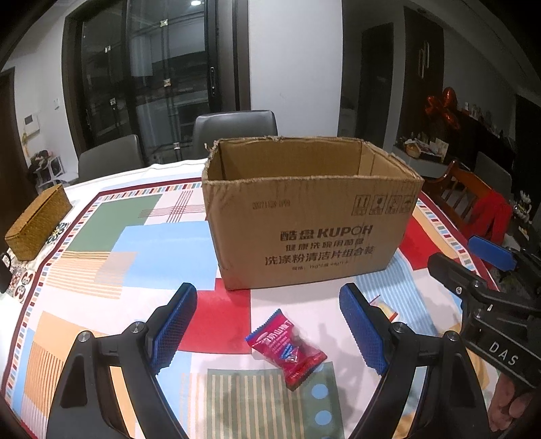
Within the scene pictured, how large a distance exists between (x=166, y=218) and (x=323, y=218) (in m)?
0.322

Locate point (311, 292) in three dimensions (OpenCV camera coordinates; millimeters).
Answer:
(56, 81, 256)

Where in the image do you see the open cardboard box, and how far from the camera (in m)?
(311, 220), 0.193 m

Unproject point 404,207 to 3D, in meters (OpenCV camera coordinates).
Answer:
(0.152, -0.024, 0.196)

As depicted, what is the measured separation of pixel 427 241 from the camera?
1.042 feet

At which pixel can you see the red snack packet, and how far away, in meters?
[287,346], 0.175 meters

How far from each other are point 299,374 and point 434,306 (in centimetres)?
22.1

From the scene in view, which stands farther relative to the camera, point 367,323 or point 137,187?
point 137,187

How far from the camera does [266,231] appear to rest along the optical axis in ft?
0.645

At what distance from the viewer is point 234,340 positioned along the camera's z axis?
20.9cm

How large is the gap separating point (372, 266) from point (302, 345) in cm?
15.0

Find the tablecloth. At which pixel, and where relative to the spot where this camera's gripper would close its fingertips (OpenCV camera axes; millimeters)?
(112, 236), offset (-324, -20, 214)

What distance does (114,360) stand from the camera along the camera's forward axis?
2.09 inches

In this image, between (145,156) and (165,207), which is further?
(145,156)

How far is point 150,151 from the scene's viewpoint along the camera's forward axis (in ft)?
4.650

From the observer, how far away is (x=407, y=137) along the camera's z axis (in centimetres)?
194.4

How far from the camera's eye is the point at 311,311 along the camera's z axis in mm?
235

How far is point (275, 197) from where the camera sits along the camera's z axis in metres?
0.174

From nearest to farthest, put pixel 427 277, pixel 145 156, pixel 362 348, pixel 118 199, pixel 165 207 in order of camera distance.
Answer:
pixel 362 348, pixel 427 277, pixel 165 207, pixel 118 199, pixel 145 156

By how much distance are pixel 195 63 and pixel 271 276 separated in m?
1.486

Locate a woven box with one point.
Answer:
(37, 221)
